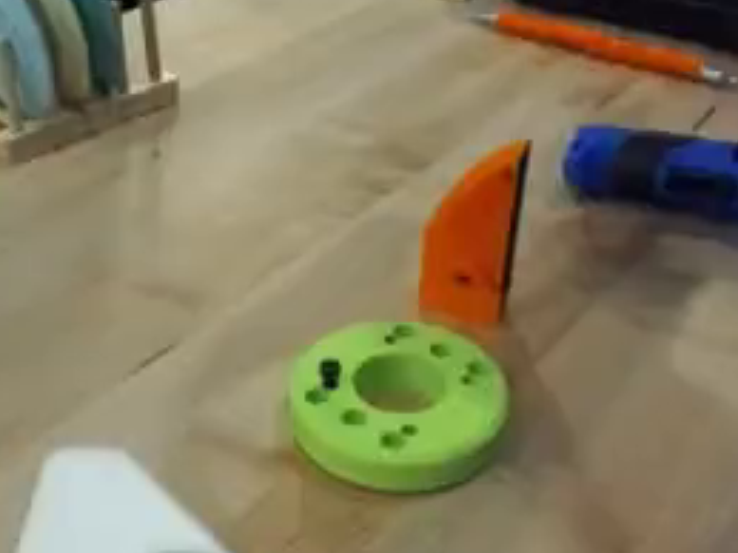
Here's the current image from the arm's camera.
1. Work out which of the spot at pixel [203, 429] and the spot at pixel [497, 106] is closer to the camera.
It's the spot at pixel [203, 429].
2. Work out which of the spot at pixel [289, 89] and the spot at pixel [440, 220] is closer to the camera.
It's the spot at pixel [440, 220].
3. Please give distance of the spot at pixel [237, 152] from the spot at pixel [203, 429]. I need it in cm.
Roughly 24.3 cm.
4. distance camera the spot at pixel [200, 169]
I need it in cm.
Approximately 60.5 cm.
